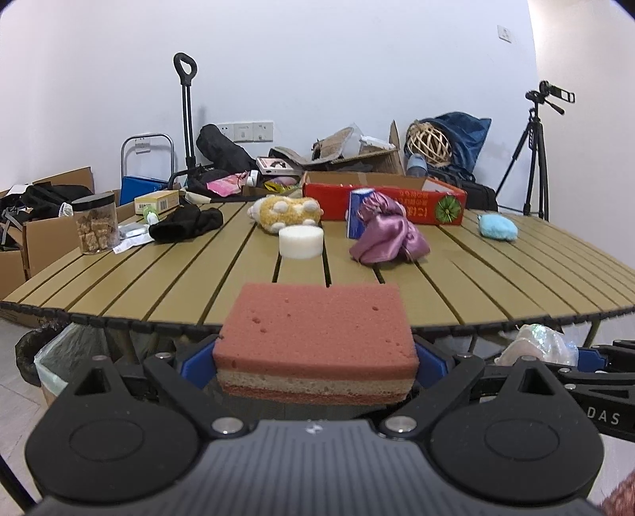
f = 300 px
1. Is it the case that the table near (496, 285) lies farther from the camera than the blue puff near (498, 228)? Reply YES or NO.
NO
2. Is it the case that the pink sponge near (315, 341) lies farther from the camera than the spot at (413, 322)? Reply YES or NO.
NO
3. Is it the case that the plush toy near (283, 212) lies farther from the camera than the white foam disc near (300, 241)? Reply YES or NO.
YES
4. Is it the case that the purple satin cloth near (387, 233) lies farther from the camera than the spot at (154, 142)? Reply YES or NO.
NO
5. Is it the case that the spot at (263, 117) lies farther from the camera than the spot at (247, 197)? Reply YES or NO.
YES
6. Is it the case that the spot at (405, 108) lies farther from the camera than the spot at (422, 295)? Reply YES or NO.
YES
